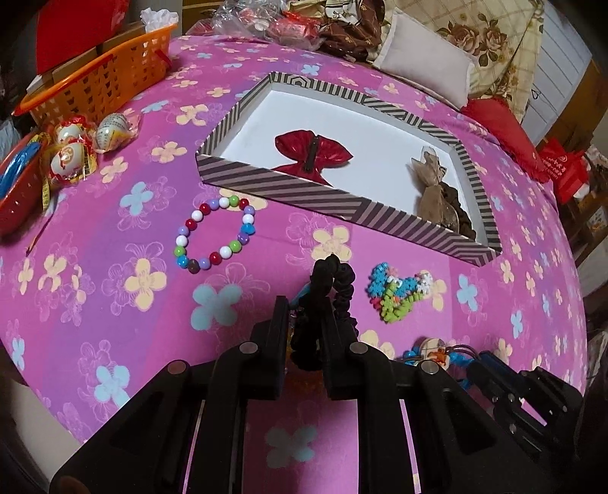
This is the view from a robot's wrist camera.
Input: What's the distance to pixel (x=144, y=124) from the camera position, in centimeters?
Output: 23.4 centimeters
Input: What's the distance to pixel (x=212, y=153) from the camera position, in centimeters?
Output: 20.2 centimeters
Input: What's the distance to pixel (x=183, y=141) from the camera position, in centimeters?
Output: 23.1 centimeters
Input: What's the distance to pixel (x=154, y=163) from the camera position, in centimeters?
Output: 20.9 centimeters
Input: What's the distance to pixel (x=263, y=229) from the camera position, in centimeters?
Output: 19.4 centimeters
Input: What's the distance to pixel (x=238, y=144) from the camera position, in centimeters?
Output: 23.6 centimeters
